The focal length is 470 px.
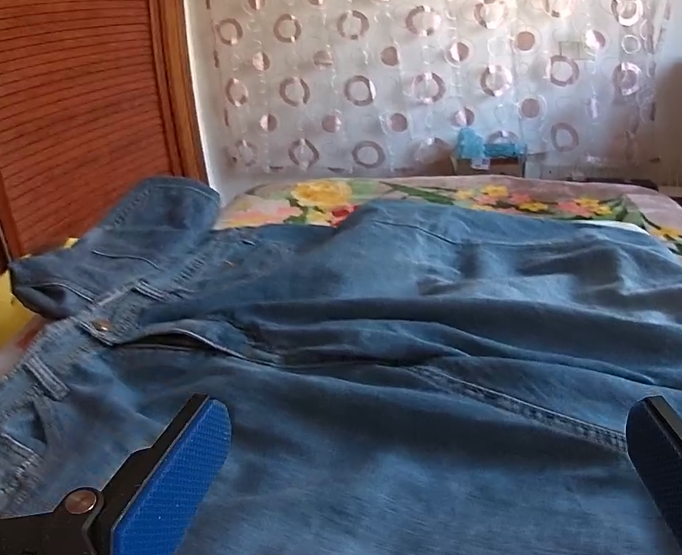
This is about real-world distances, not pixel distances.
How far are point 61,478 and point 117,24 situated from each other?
1.280 m

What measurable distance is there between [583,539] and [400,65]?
2173 millimetres

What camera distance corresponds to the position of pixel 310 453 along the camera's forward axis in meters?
0.206

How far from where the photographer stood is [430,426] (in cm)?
20.0

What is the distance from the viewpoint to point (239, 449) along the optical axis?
21.7 centimetres

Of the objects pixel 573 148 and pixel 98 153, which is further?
pixel 573 148

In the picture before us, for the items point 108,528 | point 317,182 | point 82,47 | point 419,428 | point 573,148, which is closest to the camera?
point 108,528

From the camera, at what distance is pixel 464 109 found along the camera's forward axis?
6.764 ft

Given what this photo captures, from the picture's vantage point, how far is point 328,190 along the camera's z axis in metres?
1.547

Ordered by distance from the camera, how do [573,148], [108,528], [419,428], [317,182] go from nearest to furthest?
[108,528] → [419,428] → [317,182] → [573,148]

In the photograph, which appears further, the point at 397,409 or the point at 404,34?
the point at 404,34

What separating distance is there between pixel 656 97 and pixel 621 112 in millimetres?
189

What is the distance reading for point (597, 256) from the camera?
1.041 ft

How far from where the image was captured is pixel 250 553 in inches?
6.51

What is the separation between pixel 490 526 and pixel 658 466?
95 millimetres

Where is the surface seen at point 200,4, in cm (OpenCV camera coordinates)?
(-76.5, -135.4, 213.8)

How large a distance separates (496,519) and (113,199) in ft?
4.147

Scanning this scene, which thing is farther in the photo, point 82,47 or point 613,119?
point 613,119

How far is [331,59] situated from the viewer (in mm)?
2106

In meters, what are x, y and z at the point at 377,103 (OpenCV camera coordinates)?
(0.147, -0.792, 2.143)

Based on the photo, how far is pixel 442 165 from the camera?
2.188 meters

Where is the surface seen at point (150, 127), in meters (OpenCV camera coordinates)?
(-0.575, -0.431, 1.326)

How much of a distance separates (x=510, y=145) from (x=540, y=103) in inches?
9.51
